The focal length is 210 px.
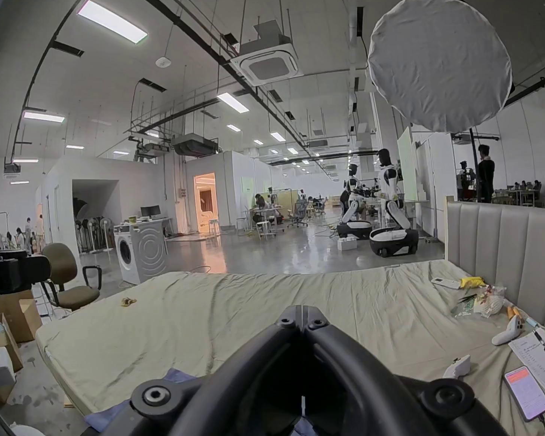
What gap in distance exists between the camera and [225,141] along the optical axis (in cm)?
868.7

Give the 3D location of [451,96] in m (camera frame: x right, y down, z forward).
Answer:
(0.943, -0.674, 0.737)

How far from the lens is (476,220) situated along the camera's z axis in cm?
63.3

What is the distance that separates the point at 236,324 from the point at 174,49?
6.45m

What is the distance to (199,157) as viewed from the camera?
815.4cm

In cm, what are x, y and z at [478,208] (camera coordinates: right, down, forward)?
(88.1, -4.2, 61.8)

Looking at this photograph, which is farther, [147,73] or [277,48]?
[147,73]

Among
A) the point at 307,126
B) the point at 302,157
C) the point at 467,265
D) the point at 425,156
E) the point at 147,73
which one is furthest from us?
the point at 307,126

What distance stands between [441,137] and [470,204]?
7.434 feet

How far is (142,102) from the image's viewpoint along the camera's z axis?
634.3 cm

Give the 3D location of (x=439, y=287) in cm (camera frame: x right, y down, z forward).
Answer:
(70.0, 30.3, 68.1)

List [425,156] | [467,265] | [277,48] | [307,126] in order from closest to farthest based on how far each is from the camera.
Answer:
[467,265]
[277,48]
[425,156]
[307,126]

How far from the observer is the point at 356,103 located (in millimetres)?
6724

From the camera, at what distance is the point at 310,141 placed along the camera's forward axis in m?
8.67

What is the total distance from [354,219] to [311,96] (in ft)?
19.00

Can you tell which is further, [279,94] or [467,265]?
[279,94]

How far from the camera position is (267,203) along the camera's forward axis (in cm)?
742.6

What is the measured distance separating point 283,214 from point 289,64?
5.15 meters

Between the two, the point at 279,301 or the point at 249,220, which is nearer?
the point at 279,301

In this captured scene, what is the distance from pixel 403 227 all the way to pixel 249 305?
267.8cm

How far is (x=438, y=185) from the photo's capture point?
257.8 centimetres

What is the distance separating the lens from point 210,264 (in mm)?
3788

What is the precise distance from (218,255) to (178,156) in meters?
5.71
